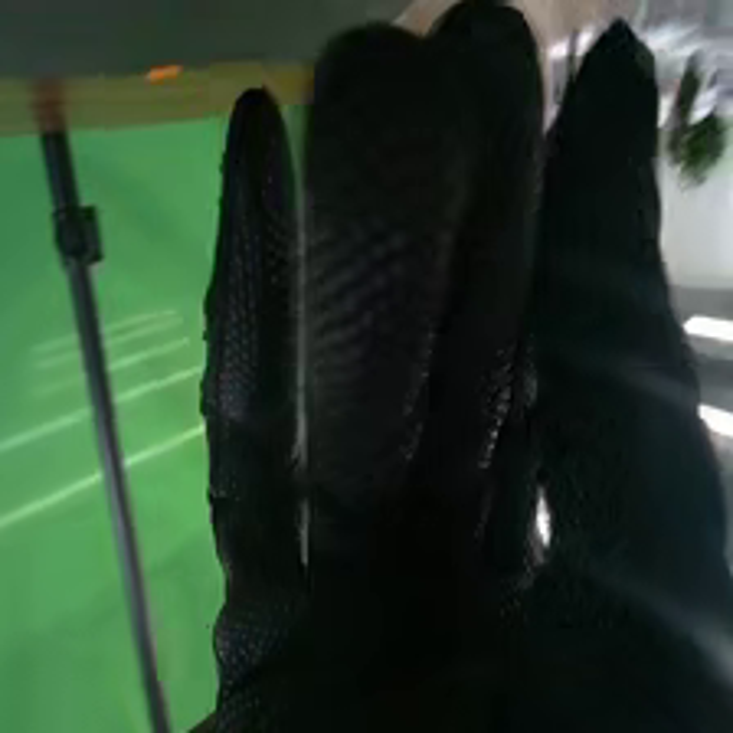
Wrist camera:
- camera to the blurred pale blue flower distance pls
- No blurred pale blue flower in view, so I can't say.
